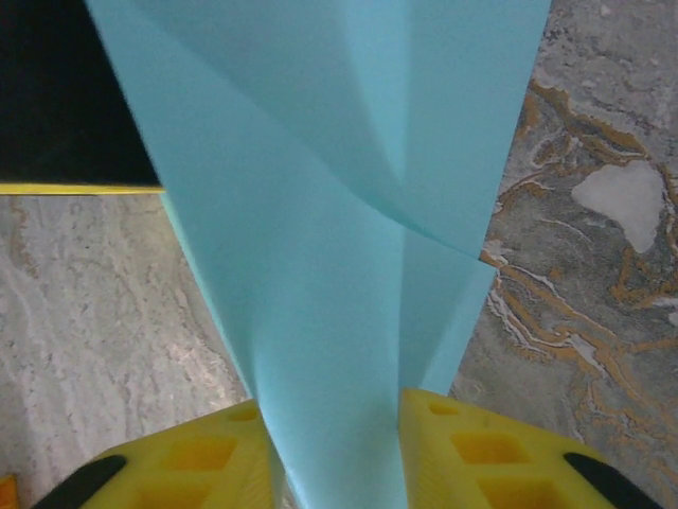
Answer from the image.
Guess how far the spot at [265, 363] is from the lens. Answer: Approximately 8.1 cm.
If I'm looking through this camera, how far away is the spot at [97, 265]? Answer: Approximately 12.0 cm.
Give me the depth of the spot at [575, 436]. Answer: Approximately 9.5 cm.
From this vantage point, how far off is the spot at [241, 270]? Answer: Approximately 7.8 cm.
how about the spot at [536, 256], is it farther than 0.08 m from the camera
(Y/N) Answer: Y.
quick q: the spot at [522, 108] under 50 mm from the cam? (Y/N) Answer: N.
